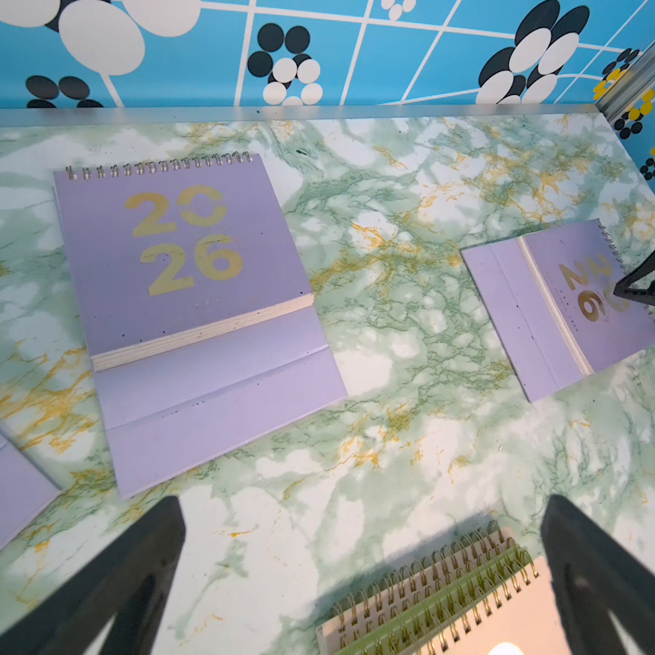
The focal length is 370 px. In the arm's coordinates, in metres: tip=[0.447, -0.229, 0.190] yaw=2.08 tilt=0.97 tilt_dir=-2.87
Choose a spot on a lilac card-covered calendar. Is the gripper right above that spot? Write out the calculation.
Lilac card-covered calendar: at (547, 276)
Going straight down, the gripper lands at: (269, 508)
Gap right in the picture ≈ 0.281 m
Gap up in the picture ≈ 0.213 m
Picture right, in the arm's axes = (cos(yaw), sin(yaw)) = (cos(2.08), sin(2.08)) = (-0.487, 0.873)
Picture up, in the arm's axes = (-sin(yaw), cos(yaw)) = (-0.873, -0.487)
Move = gap right × picture right + gap up × picture up = 0.281 × (-0.487, 0.873) + 0.213 × (-0.873, -0.487) = (-0.323, 0.142) m
Goal = tip + move = (0.447, -0.229) + (-0.323, 0.142) = (0.124, -0.087) m
Length of the move = √((-0.323)² + 0.142²) = 0.353 m
Lined up (within 0.02 m)? 0.353 ≥ 0.02, so no
